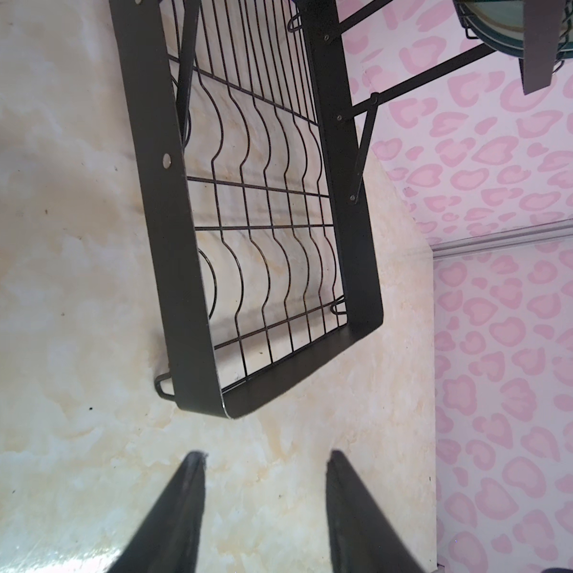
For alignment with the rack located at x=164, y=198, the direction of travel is left.
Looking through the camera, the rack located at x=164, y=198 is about 20.0 cm away.
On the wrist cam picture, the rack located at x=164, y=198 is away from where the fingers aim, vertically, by 4.3 cm up.
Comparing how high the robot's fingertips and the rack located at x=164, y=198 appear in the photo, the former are lower.
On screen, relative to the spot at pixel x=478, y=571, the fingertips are higher.
